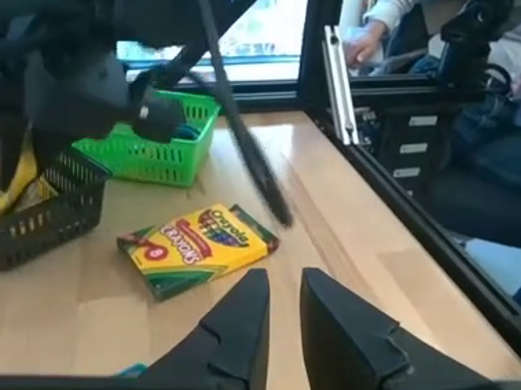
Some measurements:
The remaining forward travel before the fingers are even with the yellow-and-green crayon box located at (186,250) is 8.5in.
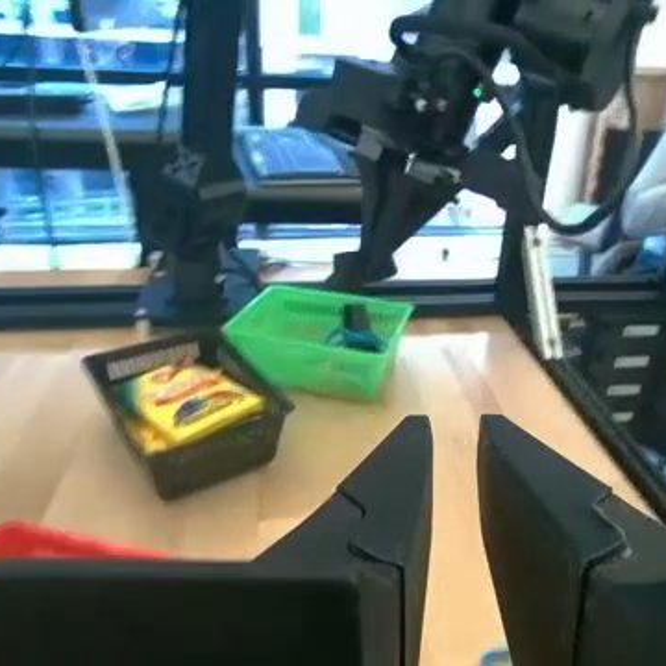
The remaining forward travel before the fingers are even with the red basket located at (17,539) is 6.4in.
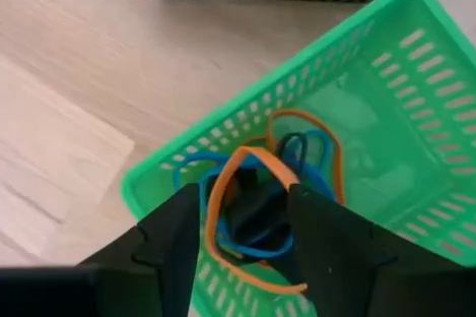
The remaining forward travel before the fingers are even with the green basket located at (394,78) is 3.1in.
